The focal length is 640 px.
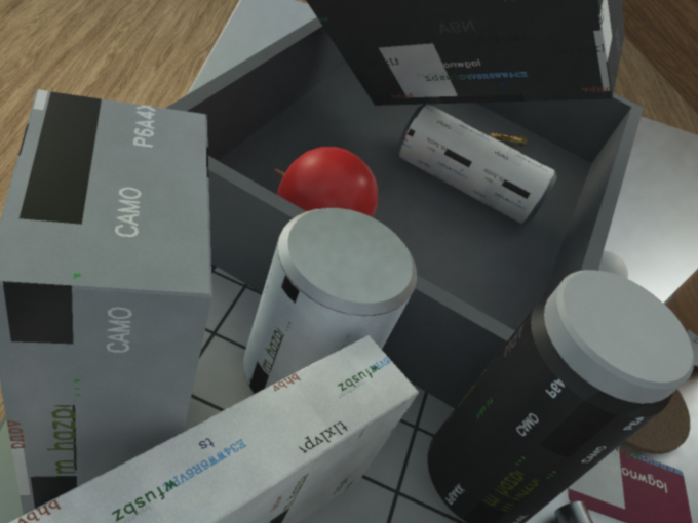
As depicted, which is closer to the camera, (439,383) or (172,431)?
(172,431)

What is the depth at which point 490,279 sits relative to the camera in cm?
51.1

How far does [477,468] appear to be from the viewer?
13.01 inches

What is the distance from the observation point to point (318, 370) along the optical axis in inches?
11.34

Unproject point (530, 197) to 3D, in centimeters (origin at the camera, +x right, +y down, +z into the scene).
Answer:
(15.2, -5.4, 54.0)

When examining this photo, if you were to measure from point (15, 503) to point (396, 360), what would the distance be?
0.226 metres

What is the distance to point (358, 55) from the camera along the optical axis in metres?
0.539

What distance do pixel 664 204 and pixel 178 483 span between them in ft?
2.014

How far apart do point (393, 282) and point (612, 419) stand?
0.116 metres

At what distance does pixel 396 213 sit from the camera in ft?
1.751

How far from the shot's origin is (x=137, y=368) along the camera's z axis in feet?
0.715

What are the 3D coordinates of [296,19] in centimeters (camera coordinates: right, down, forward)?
(-6.0, -27.3, 72.8)

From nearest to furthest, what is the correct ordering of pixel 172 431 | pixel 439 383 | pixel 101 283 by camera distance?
pixel 101 283 < pixel 172 431 < pixel 439 383

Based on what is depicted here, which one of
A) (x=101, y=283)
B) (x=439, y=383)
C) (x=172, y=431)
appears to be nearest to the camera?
(x=101, y=283)

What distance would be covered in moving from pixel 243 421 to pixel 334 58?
0.468m

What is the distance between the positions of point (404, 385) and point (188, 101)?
0.254 metres

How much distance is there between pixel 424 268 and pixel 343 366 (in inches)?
8.54

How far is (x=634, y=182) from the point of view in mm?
697

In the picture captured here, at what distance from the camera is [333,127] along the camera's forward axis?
23.40 inches

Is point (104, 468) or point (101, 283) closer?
point (101, 283)

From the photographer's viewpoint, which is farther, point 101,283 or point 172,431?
point 172,431

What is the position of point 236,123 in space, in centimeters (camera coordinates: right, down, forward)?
(-8.9, -10.9, 51.0)

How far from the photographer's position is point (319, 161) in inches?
17.01
